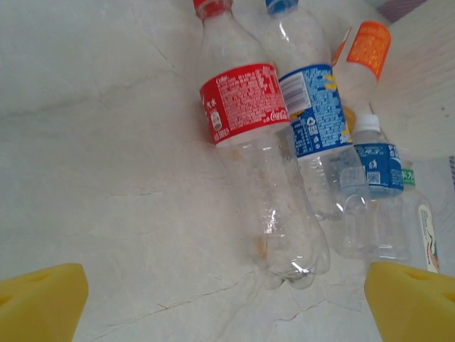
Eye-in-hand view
Were the photo reflected across its vertical midline, where would the blue label seen at <308, 88> end up, left or right? -> Left.
Pulling the blue label seen at <308, 88> toward the side edge of the photo it's farthest from: right or left? -> Left.
